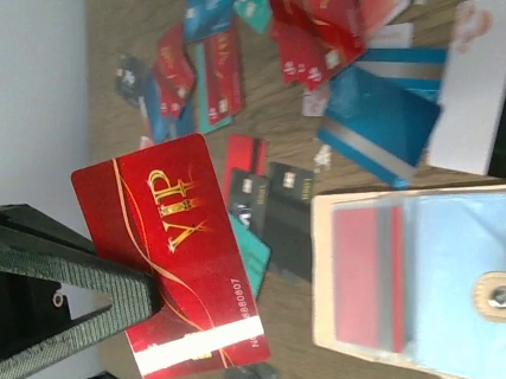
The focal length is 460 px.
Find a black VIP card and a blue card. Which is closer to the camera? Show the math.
Black VIP card: pixel (249, 188), depth ≈ 38.5 cm
Blue card: pixel (378, 123), depth ≈ 28.2 cm
Comparison: 28.2 < 38.5
Closer: blue card
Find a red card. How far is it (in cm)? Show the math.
Pixel: (152, 203)
Endpoints: (135, 151), (203, 371)
Span in pixels = √((203 − 135)² + (371 − 151)²) = 230 px
True span ≈ 8.4 cm
Distance = focal length × true span ÷ span in pixels = 460 × 8.4 ÷ 230 = 16.8 cm
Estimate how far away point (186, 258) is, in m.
0.166
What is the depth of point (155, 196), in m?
0.162
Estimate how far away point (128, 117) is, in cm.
57.1
